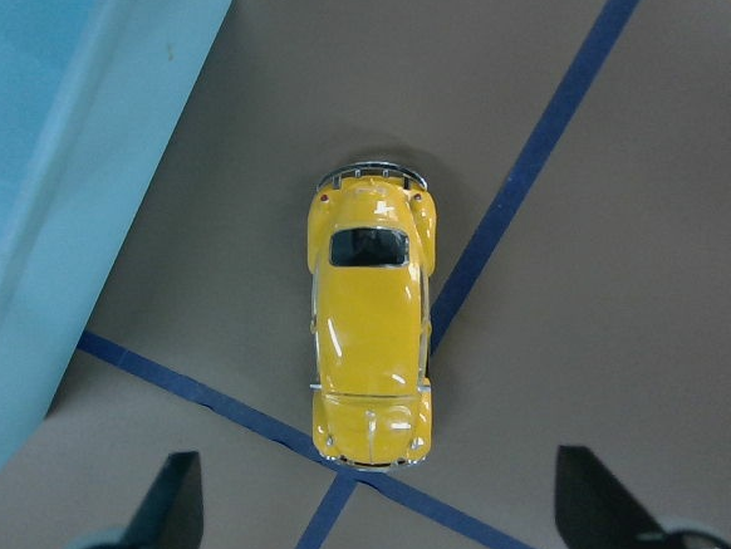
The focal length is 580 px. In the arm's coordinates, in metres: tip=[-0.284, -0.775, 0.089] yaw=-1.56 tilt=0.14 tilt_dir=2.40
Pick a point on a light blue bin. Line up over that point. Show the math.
Light blue bin: pixel (54, 191)
Going straight down, the gripper lands at: (379, 396)
Error right in the image ≈ -0.078 m
Error up in the image ≈ 0.078 m
Image right, in the arm's axes = (cos(yaw), sin(yaw)) = (cos(-1.56), sin(-1.56)) = (0.011, -1.000)
Image up, in the arm's axes = (-sin(yaw), cos(yaw)) = (1.000, 0.011)
Move = error right × image right + error up × image up = -0.078 × (0.011, -1.000) + 0.078 × (1.000, 0.011) = (0.077, 0.079) m
Target = tip + move = (-0.284, -0.775) + (0.077, 0.079) = (-0.207, -0.696) m
Distance to move = √(0.077² + 0.079²) = 0.110 m
Lined up before moving (within 0.02 m)? 0.110 ≥ 0.02, so no
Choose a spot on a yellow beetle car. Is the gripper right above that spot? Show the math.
Yellow beetle car: pixel (372, 210)
Going straight down, the gripper lands at: (379, 396)
Error right in the image ≈ -0.002 m
Error up in the image ≈ 0.064 m
Image right, in the arm's axes = (cos(yaw), sin(yaw)) = (cos(-1.56), sin(-1.56)) = (0.011, -1.000)
Image up, in the arm's axes = (-sin(yaw), cos(yaw)) = (1.000, 0.011)
Move = error right × image right + error up × image up = -0.002 × (0.011, -1.000) + 0.064 × (1.000, 0.011) = (0.064, 0.003) m
Target = tip + move = (-0.284, -0.775) + (0.064, 0.003) = (-0.220, -0.772) m
Distance to move = √(0.064² + 0.003²) = 0.064 m
Lined up (within 0.02 m)? 0.064 ≥ 0.02, so no
